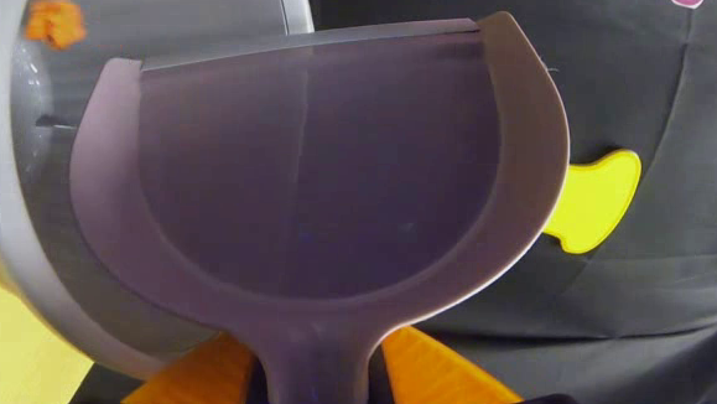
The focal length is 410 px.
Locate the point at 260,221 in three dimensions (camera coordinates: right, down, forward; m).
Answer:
(-0.036, 0.009, 0.146)

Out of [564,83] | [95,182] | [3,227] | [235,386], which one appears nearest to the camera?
[3,227]

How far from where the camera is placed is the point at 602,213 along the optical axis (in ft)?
1.397

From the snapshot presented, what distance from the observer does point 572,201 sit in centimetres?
42.5

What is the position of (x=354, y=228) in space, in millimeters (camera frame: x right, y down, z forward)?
(-1, 11, 144)

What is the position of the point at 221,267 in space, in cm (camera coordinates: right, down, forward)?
(-5.1, 2.9, 14.2)

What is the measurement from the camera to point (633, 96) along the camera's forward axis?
1.069 ft

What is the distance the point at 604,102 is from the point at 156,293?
1.369 feet

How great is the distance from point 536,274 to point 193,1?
1.778ft

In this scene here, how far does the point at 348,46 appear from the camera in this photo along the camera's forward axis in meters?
0.156

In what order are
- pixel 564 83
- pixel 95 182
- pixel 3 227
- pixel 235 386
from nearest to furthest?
pixel 3 227, pixel 235 386, pixel 95 182, pixel 564 83

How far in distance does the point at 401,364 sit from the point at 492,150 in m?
0.094

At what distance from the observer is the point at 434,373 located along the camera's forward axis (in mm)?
97

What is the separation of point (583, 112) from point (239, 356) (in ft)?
1.300

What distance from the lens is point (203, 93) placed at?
6.17 inches

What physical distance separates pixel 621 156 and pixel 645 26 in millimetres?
164

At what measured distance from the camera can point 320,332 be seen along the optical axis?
4.42 inches

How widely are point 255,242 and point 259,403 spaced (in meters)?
0.073

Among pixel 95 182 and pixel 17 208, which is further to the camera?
pixel 95 182

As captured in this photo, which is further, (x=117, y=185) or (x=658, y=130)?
(x=658, y=130)

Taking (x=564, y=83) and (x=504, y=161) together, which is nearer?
(x=504, y=161)

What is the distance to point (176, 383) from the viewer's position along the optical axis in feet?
0.283

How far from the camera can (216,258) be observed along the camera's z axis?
0.142 metres
